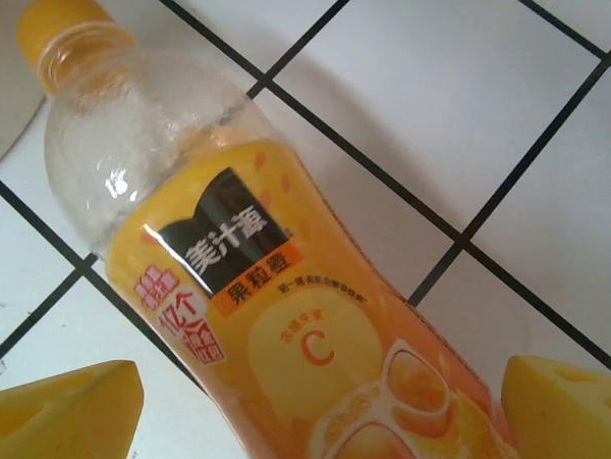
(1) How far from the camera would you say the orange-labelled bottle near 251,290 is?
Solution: The camera is 0.087 m from the orange-labelled bottle near 251,290.
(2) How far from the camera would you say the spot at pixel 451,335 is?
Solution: The camera is 0.142 m from the spot at pixel 451,335.
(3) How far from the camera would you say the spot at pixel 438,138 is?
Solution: The camera is 0.156 m from the spot at pixel 438,138.
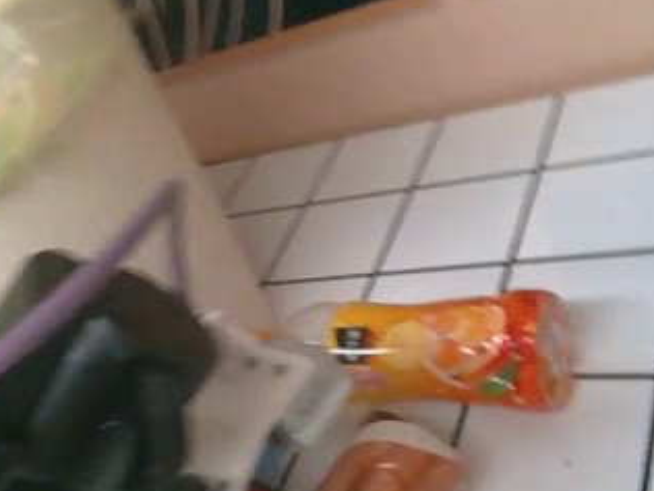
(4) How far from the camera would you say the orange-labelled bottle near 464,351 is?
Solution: The camera is 0.441 m from the orange-labelled bottle near 464,351.
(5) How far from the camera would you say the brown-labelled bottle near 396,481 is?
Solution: The camera is 0.396 m from the brown-labelled bottle near 396,481.
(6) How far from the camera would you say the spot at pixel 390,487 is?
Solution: The camera is 0.393 m from the spot at pixel 390,487.
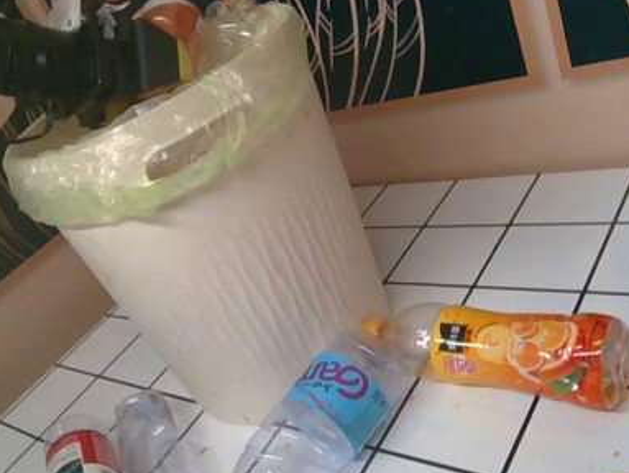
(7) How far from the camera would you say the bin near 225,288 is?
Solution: The camera is 0.492 m from the bin near 225,288.
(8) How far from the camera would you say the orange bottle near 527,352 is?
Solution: The camera is 0.456 m from the orange bottle near 527,352.
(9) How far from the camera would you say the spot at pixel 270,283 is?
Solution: The camera is 0.502 m from the spot at pixel 270,283.
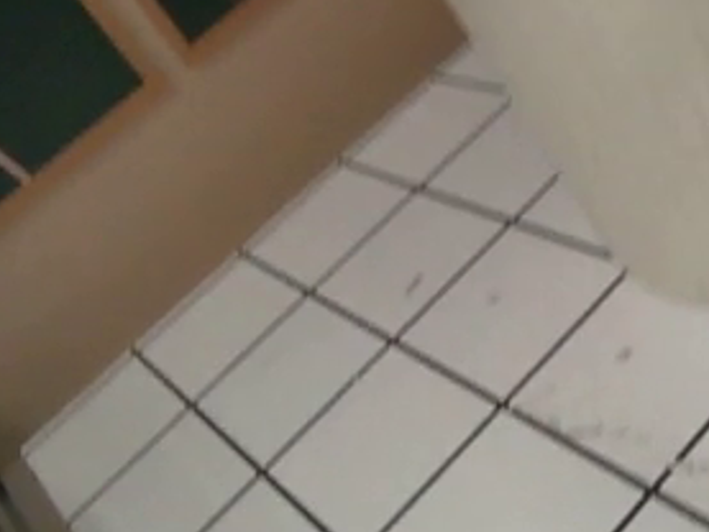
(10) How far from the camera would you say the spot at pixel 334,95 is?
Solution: The camera is 0.826 m from the spot at pixel 334,95.
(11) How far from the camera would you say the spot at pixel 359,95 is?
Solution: The camera is 0.837 m from the spot at pixel 359,95.
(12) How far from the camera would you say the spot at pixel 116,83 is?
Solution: The camera is 0.742 m from the spot at pixel 116,83.
